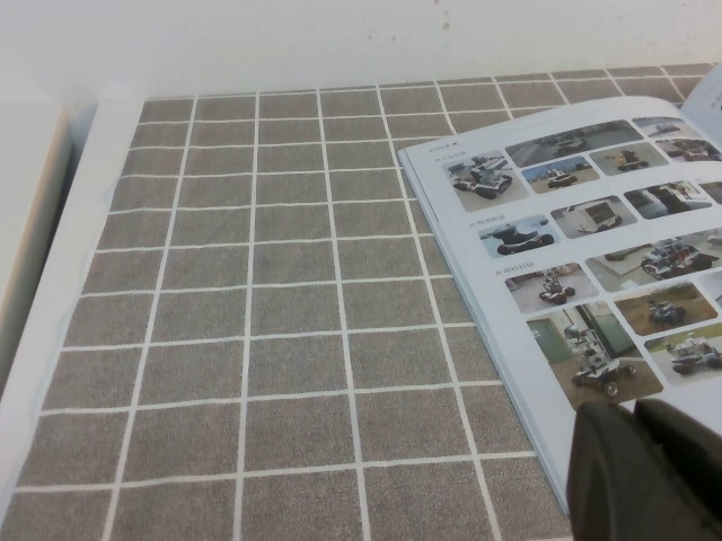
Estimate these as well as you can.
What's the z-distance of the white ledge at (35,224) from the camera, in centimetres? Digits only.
44.4
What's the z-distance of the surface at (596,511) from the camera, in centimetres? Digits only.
9.7
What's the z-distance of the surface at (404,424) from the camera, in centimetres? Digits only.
30.7
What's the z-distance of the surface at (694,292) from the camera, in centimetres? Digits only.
35.3
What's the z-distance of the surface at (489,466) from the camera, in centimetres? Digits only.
28.9
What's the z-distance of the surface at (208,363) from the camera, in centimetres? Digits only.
33.6
